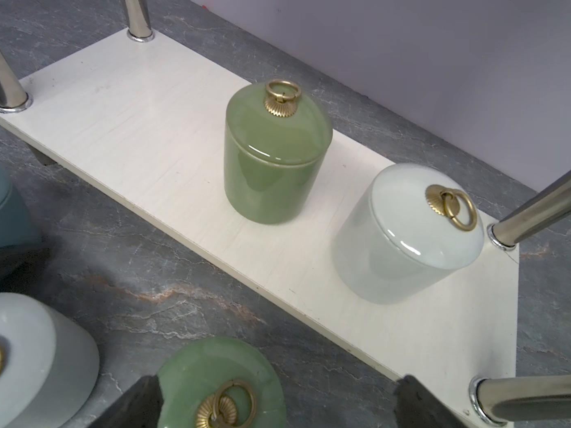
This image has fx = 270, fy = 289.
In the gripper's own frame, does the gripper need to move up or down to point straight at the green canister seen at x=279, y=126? up
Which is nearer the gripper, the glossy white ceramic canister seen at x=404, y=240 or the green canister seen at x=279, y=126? the glossy white ceramic canister
